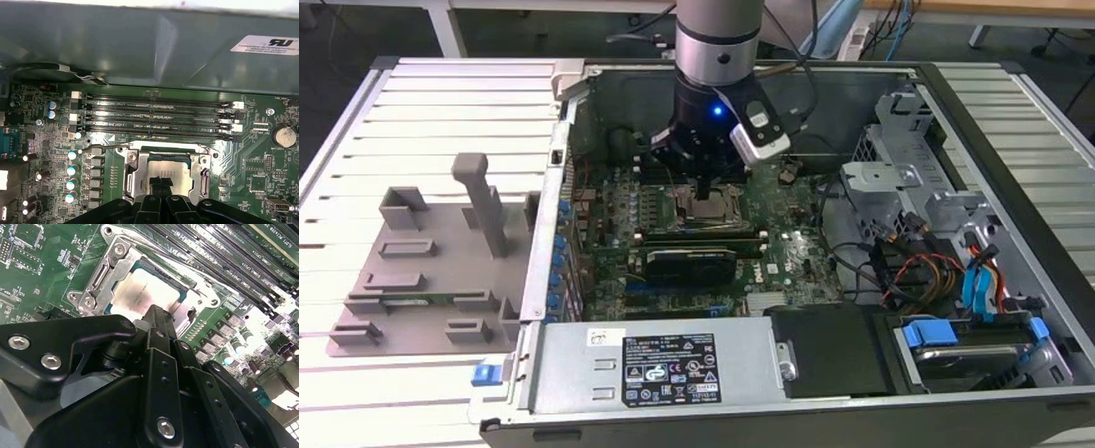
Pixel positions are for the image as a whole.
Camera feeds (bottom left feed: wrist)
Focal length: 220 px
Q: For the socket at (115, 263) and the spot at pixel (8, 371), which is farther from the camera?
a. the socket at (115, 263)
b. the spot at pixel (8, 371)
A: a
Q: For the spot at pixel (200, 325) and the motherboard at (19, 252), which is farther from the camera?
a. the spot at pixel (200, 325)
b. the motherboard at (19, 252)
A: a
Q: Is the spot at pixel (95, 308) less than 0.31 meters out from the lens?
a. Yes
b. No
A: a
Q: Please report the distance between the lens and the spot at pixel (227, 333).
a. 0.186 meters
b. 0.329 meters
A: a
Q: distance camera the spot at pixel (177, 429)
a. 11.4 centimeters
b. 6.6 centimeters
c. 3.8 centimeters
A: b
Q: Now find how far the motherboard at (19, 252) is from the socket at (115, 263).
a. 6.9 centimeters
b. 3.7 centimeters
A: a
